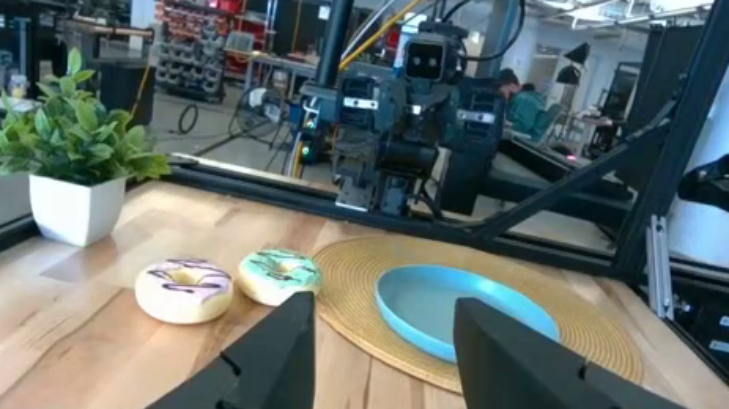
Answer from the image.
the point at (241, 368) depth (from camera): 6.9 cm
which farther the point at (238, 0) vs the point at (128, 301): the point at (238, 0)
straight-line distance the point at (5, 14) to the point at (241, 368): 411.1 cm
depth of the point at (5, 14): 323.7 cm
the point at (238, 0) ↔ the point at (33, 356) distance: 423.4 cm
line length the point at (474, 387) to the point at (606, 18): 437.1 cm
